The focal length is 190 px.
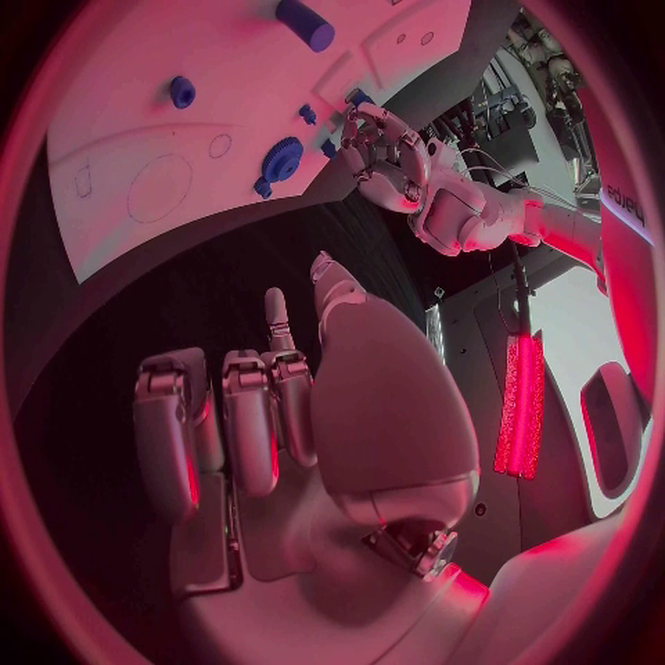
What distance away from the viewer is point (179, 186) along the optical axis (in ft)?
0.398

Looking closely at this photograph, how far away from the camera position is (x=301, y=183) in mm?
321

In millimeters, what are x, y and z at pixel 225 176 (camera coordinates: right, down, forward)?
(-115, -140, 164)

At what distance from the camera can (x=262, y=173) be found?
202 millimetres

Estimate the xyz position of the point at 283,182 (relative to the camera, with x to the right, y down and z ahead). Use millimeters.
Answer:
(-74, -201, 270)

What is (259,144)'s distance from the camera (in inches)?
6.33

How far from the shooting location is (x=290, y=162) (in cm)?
20.3

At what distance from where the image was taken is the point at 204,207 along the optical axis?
0.176 meters

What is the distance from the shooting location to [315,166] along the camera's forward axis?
0.299 m

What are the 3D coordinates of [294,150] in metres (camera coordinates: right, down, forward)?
(-0.042, -0.188, 0.196)

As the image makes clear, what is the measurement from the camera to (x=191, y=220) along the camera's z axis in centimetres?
17.5

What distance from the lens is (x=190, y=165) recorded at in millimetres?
114

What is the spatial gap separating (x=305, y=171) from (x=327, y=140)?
0.207ft

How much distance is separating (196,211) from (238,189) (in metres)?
0.063

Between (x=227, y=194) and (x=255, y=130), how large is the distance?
0.080 meters
